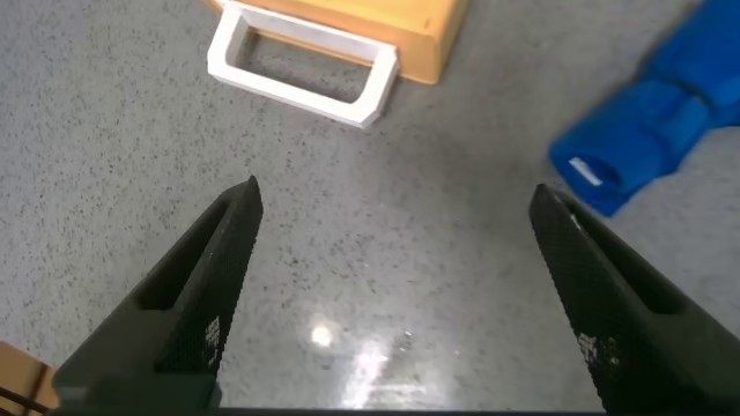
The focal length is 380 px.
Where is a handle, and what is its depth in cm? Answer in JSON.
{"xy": [243, 16], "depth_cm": 29.6}
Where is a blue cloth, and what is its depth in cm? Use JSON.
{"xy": [628, 145], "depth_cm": 22.9}
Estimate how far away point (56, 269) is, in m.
0.35
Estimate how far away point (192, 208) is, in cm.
33.2
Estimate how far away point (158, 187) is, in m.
0.34
